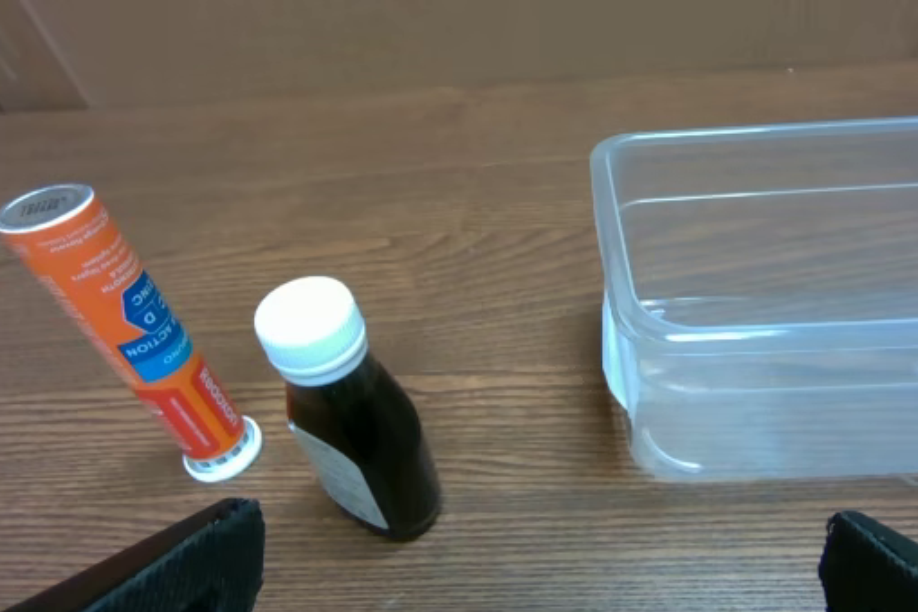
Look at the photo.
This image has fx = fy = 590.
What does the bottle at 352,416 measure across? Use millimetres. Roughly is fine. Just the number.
38
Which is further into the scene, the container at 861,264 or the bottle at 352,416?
container
